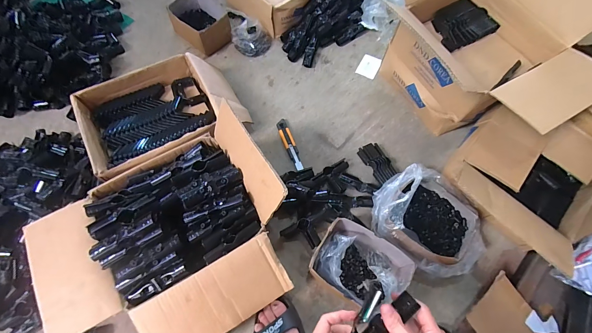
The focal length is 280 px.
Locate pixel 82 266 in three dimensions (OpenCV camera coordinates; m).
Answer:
(-0.431, 0.202, 0.574)

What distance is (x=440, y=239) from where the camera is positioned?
716 millimetres

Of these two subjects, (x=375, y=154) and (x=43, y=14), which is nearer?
(x=375, y=154)

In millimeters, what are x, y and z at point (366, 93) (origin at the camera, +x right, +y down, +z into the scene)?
(233, -242, 943)

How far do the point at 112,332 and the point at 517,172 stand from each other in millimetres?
1001

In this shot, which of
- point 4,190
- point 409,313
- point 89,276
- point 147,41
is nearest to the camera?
point 409,313

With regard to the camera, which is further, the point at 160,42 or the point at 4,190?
the point at 160,42

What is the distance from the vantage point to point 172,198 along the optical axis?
2.066 feet

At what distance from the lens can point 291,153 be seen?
2.763 feet

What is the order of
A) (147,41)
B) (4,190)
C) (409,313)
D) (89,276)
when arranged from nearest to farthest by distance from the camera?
1. (409,313)
2. (89,276)
3. (4,190)
4. (147,41)

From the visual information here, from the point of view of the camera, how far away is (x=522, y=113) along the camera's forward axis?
0.594 m

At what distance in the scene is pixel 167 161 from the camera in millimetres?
712

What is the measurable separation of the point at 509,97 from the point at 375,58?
19.17 inches

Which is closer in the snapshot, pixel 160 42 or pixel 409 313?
pixel 409 313

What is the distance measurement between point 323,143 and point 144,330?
2.051 feet

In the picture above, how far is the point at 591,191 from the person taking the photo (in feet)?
2.224

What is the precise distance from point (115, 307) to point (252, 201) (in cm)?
33.3

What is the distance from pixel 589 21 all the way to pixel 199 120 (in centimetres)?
98.0

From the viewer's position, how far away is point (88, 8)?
3.459 ft

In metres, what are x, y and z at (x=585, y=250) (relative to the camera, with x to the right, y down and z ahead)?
(0.655, 0.191, 0.645)

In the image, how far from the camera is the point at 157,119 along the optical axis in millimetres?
816

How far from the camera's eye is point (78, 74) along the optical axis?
34.90 inches

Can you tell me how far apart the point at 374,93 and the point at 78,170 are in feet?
2.959
